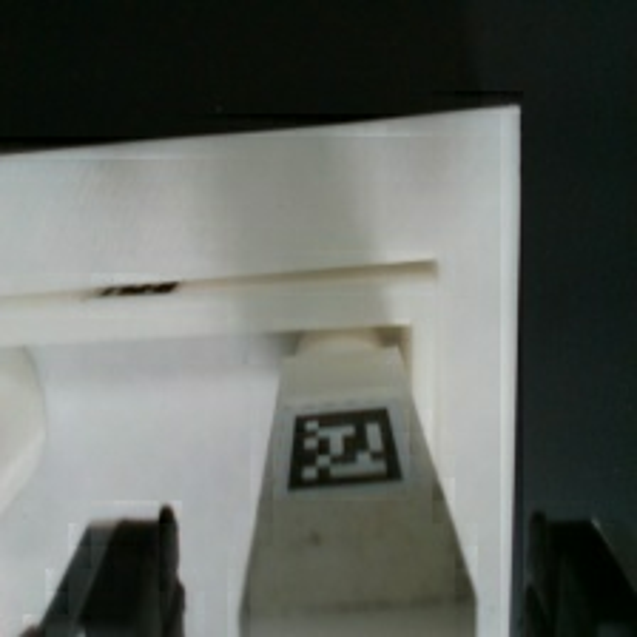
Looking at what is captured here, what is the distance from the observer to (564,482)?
150 millimetres

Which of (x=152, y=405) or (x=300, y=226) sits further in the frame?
(x=152, y=405)

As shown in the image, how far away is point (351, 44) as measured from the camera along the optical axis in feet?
0.437

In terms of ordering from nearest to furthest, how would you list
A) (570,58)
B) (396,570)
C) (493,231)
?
1. (396,570)
2. (493,231)
3. (570,58)

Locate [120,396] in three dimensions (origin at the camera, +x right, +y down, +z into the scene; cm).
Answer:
(-6.6, 1.5, 14.7)

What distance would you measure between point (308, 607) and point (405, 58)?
0.100 meters

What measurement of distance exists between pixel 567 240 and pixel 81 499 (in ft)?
0.541

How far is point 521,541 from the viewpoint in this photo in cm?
15.2

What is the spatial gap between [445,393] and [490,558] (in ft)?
0.102

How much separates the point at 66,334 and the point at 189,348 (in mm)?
36

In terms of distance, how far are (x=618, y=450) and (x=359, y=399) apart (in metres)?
0.101

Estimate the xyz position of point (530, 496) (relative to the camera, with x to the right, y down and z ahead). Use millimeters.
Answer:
(69, 34, 151)

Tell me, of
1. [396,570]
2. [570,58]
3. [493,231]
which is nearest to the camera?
[396,570]

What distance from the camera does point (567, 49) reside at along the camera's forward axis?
0.434 feet

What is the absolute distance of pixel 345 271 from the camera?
11.5 centimetres

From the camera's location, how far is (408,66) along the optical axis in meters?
0.134

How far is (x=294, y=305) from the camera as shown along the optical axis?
11.5cm

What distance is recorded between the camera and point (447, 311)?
0.376ft

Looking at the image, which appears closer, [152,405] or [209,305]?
[209,305]

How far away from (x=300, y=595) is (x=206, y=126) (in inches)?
3.84

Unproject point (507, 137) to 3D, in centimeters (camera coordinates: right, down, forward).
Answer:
(4.4, -2.4, 10.9)

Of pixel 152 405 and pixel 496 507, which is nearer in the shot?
pixel 496 507

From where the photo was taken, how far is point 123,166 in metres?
0.111
